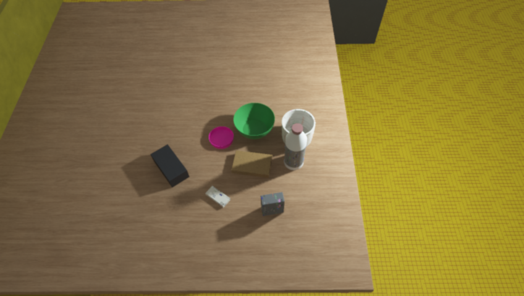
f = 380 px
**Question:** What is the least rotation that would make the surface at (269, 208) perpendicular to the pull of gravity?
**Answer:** Around 90°.

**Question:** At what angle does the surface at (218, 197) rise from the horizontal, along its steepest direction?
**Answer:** Around 1°.

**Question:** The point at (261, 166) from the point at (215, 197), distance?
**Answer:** Around 17 cm.

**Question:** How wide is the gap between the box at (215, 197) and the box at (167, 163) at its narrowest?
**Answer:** Around 8 cm.

